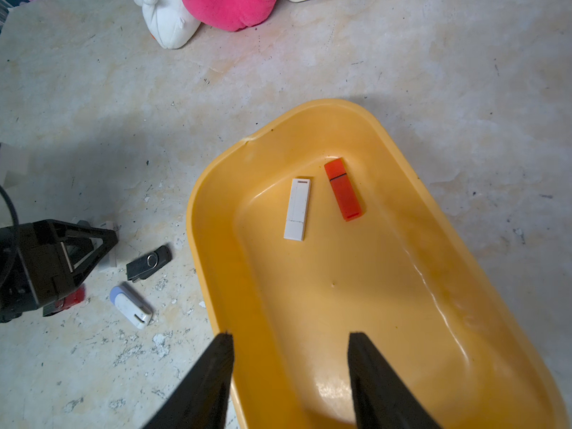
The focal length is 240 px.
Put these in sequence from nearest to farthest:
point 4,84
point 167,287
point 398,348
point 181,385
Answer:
point 181,385 → point 398,348 → point 167,287 → point 4,84

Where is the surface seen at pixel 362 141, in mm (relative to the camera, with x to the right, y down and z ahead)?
(63, -56, 200)

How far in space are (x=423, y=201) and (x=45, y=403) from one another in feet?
1.41

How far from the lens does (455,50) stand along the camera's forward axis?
0.23m

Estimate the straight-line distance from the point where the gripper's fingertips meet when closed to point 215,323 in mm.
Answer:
91

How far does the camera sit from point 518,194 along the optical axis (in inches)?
7.59

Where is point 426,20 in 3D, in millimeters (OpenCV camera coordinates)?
(143, -184, 245)

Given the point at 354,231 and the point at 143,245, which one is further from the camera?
the point at 143,245

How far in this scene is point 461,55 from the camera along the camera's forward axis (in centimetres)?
22.8

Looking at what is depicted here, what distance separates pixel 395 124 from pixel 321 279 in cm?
15.3

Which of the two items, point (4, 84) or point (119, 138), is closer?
point (119, 138)

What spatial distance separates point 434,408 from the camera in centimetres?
17.7

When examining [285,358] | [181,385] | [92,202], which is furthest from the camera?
[92,202]

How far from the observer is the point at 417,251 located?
197 millimetres

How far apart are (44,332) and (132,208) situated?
0.18 meters

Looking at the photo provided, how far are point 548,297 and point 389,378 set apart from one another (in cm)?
18.8

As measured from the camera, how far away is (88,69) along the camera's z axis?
38.7 cm

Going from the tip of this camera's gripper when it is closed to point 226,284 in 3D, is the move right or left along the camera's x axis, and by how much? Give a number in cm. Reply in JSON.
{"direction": "left", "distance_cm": 4.7}

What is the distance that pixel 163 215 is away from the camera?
0.920 feet

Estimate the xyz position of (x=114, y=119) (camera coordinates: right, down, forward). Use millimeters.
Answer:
(-250, -128, 341)

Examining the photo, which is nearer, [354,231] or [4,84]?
[354,231]

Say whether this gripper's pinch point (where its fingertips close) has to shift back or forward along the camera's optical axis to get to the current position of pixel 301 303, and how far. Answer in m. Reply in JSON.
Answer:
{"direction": "forward", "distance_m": 0.120}

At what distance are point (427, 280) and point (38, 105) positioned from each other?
624 millimetres

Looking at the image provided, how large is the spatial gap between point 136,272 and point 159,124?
0.18 metres

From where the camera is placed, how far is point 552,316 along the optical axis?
0.17 meters

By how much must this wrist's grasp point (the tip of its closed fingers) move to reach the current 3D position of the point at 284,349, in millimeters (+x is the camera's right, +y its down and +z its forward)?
(0, 61, 115)

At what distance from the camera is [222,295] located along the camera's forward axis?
0.617ft
